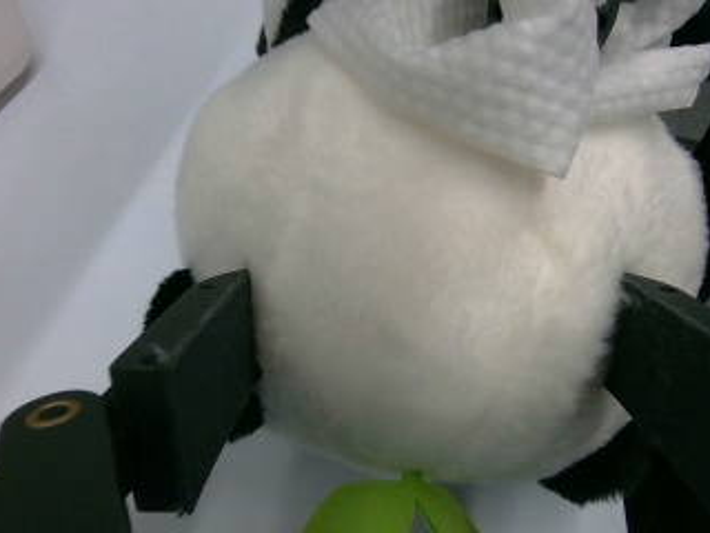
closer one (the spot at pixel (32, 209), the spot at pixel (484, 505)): The spot at pixel (484, 505)
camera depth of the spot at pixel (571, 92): 0.081 m
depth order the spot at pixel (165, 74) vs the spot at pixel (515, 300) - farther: The spot at pixel (165, 74)
